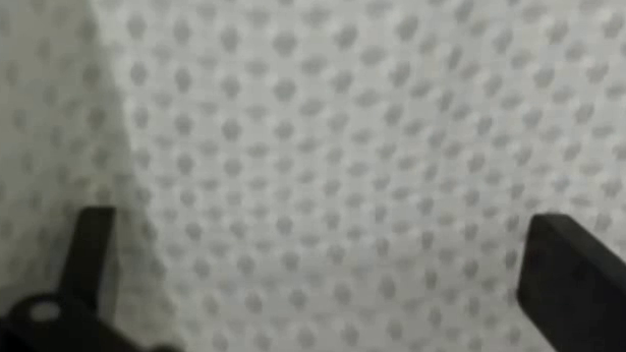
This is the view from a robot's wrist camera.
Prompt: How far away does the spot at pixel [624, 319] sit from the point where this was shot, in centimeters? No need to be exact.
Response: 14cm.

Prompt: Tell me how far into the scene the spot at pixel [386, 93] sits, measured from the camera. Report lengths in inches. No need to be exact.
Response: 6in.

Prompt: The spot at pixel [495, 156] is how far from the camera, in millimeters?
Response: 177mm.

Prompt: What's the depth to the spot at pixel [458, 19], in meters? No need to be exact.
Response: 0.16m.

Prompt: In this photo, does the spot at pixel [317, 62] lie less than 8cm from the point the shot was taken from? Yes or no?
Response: No.

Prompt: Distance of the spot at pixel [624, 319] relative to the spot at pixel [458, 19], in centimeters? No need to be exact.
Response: 6cm.

